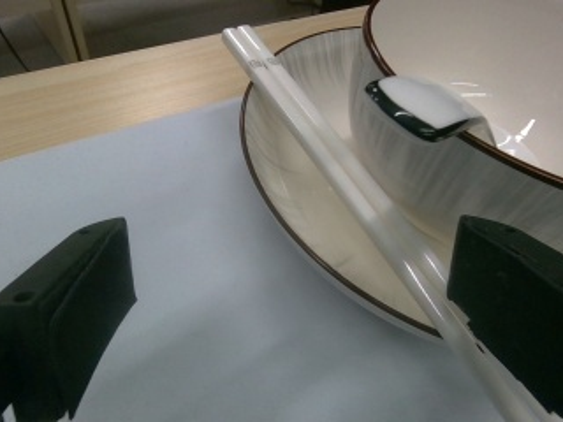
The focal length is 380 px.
In this image, the depth of point (210, 81) is roughly 253 mm.
From the lens, point (60, 333) is about 61 mm away.
Point (335, 18) sits deeper in the scene than point (18, 380), by 278 mm.
As the crow flies, the chopsticks at pixel (336, 166) to point (210, 81) is 156 mm.
The image puts the chopsticks at pixel (336, 166) at a depth of 131 mm.
The distance from the camera to point (525, 368) is 75 mm.
The image puts point (37, 287) at a depth of 60 mm.
The distance from point (37, 287) to point (51, 23) is 1442 mm.
